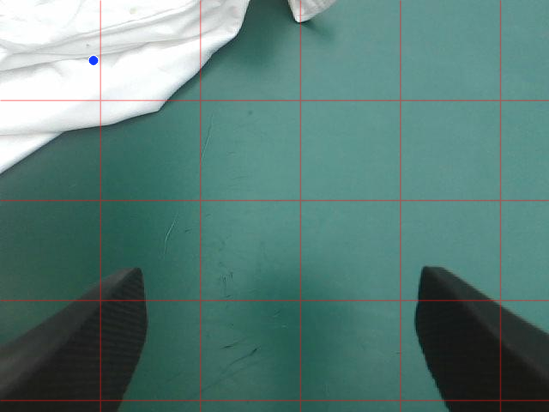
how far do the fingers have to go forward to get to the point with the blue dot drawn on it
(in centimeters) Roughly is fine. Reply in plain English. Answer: The along-axis distance from the fingertips to the point with the blue dot drawn on it works out to 26 centimeters.
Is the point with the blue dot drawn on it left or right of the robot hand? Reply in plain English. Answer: The side of the gripper that the point with the blue dot drawn on it is on is the left.
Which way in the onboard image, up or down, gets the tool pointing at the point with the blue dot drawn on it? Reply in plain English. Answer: To point right at the point with the blue dot drawn on it, the image-frame shift for the gripper is up.
